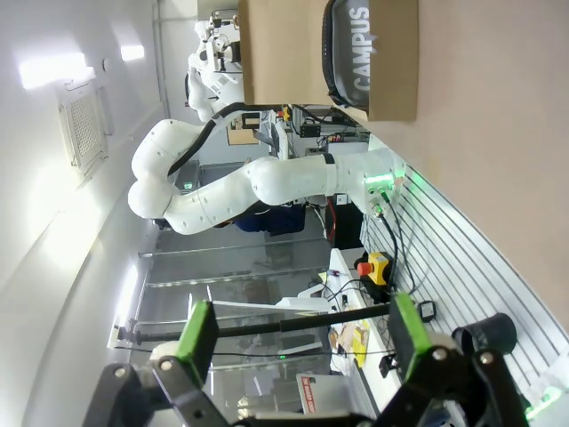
Tell me the distance between the camera and the surface at x=43, y=302. Round it.
=> 6 ft
Depth estimate for the surface at x=237, y=363, please. Round it.
=> 9 ft
For this image, is the camera closer to the surface at x=96, y=72 or not, when compared with the surface at x=553, y=122? (Y/N)
=> N
What's the length of the vector from the surface at x=237, y=363 to the surface at x=96, y=72? Round it.
=> 10 ft
Depth reading at the surface at x=54, y=104? Round it.
=> 6 ft
From this vantage point, how far off is the surface at x=66, y=350? Round it.
=> 6 ft
